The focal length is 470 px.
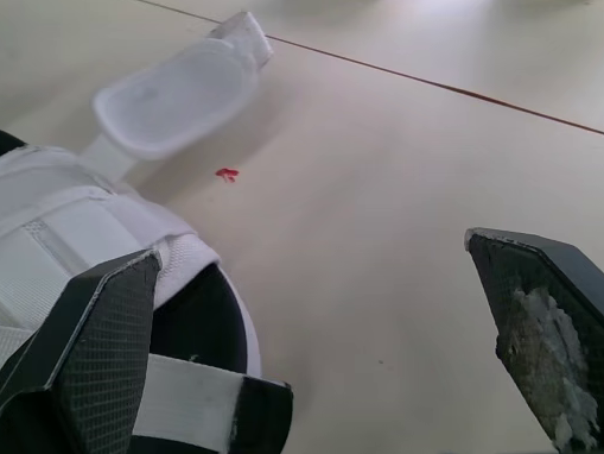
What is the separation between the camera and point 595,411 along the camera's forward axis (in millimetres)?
65

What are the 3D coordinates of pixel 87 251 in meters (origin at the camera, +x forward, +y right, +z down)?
(0.145, -0.069, 0.008)

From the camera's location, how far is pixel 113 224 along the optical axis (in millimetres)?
156

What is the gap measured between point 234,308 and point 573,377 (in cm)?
11.3

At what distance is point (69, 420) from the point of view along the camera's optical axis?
5.9cm

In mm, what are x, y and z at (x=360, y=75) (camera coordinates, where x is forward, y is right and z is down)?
(296, 37, -97)

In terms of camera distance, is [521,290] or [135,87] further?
[135,87]

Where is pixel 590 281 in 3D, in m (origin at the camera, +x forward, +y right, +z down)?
(0.071, 0.044, 0.008)

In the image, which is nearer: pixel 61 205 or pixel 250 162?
pixel 61 205

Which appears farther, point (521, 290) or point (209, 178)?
point (209, 178)

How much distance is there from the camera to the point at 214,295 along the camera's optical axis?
16.4cm

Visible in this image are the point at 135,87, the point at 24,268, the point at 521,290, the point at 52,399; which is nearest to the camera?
the point at 52,399

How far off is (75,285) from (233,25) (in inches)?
8.98

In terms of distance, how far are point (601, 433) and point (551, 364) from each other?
0.038 ft

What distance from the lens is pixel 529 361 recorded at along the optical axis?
0.079 meters

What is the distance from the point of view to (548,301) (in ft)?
0.245

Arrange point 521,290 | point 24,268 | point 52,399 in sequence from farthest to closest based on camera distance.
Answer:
1. point 24,268
2. point 521,290
3. point 52,399

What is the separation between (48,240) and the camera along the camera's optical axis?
0.145 meters

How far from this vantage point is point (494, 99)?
0.272 metres

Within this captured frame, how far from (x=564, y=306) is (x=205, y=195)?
7.46 inches

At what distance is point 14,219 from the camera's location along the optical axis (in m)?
0.150

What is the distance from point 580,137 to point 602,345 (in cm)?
22.1

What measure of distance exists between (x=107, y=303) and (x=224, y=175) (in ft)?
0.577
